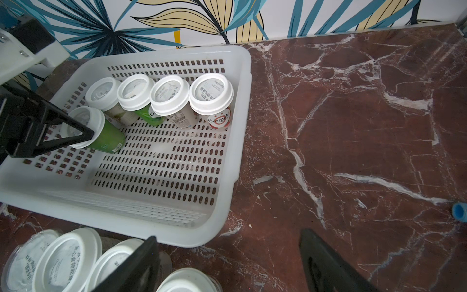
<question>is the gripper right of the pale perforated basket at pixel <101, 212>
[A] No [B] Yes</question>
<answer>B</answer>
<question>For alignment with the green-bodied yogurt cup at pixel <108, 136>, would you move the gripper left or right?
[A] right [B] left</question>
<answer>B</answer>
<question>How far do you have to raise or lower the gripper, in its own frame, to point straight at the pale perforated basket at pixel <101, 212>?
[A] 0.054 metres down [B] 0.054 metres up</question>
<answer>A</answer>
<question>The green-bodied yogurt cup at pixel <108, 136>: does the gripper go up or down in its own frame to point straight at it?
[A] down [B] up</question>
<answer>A</answer>
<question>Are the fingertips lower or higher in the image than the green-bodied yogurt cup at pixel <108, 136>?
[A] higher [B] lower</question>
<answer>B</answer>
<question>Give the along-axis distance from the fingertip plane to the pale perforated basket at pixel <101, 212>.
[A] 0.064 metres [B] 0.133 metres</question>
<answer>A</answer>
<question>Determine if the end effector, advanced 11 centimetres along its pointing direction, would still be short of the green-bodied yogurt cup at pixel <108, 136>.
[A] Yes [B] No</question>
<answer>A</answer>
